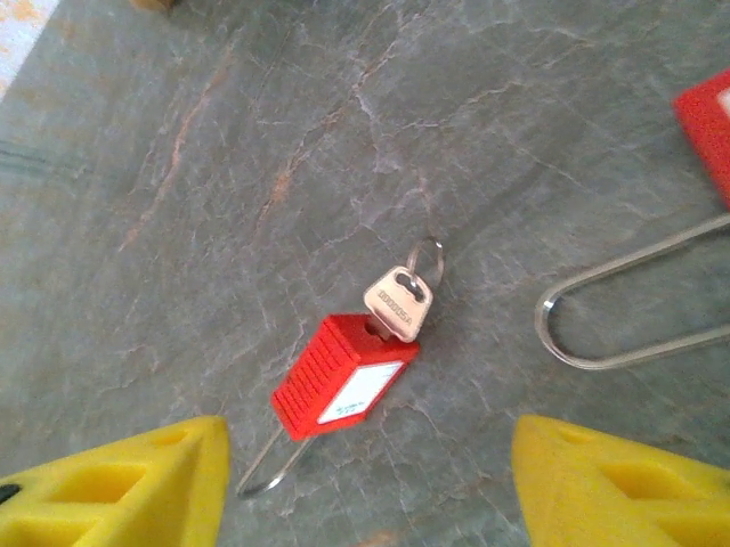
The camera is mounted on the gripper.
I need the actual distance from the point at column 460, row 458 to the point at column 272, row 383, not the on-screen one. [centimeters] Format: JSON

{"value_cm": 10.4}

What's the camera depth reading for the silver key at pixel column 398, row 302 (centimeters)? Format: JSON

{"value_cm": 15.8}

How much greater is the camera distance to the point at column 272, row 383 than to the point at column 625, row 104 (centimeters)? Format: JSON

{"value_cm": 8.9}

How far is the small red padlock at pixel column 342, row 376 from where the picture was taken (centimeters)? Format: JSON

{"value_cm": 15.0}

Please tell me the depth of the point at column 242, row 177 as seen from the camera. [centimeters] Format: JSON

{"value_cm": 25.0}

